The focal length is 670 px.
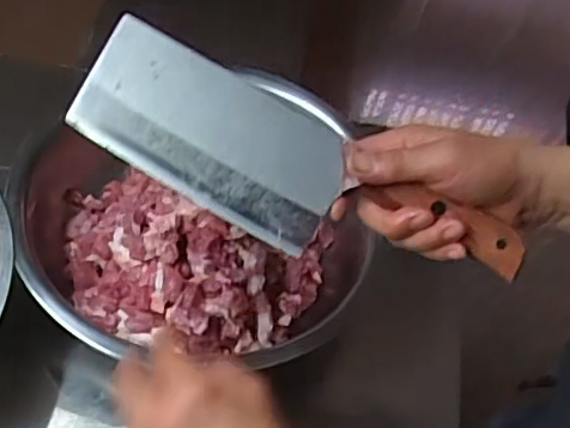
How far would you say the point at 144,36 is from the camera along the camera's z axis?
0.444m

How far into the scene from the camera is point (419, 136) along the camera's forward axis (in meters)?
0.458

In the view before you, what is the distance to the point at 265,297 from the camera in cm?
59.6

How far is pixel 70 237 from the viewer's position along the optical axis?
0.636 meters

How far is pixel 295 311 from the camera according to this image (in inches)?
24.34

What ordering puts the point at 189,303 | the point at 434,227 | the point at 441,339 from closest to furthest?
the point at 434,227
the point at 189,303
the point at 441,339

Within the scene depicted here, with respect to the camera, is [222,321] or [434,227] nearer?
[434,227]

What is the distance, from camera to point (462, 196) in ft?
1.440

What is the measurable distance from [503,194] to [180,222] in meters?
0.258

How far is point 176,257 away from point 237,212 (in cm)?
13.6

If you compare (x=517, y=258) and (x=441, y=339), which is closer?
(x=517, y=258)

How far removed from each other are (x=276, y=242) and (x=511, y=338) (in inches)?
13.69

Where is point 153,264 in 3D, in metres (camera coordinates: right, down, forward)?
(-0.114, 0.043, 0.563)

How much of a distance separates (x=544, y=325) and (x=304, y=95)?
0.322m

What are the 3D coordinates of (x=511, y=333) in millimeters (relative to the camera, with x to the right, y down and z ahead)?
(217, 122, 698)

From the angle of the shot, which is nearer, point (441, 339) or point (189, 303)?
point (189, 303)

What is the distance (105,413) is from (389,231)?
0.320 metres

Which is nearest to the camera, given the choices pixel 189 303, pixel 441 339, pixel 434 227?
pixel 434 227

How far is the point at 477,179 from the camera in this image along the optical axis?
434 mm

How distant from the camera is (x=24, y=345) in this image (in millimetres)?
649

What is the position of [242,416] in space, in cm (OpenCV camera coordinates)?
(-2.6, 11.9, 38.3)

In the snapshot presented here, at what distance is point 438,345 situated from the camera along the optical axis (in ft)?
2.719

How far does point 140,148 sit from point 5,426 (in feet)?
1.265
